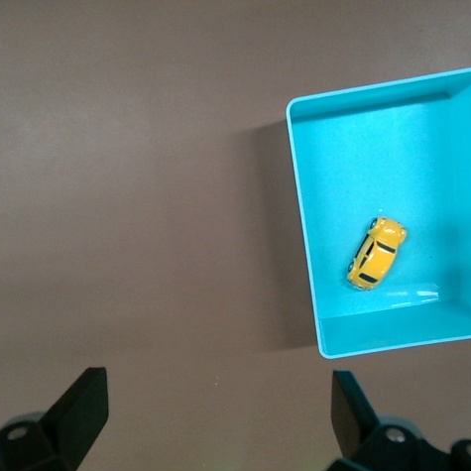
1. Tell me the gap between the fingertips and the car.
Around 41.2 cm.
